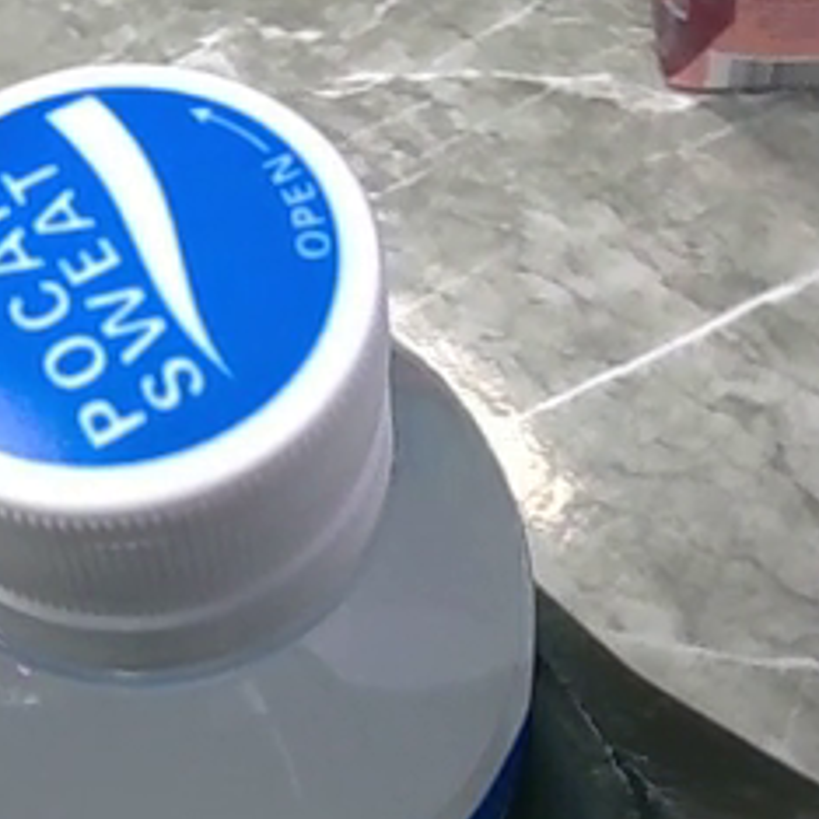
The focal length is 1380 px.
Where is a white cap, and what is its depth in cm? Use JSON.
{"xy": [113, 320], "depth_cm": 7.5}
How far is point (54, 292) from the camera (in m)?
0.076
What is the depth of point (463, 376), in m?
0.358
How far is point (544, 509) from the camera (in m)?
0.342
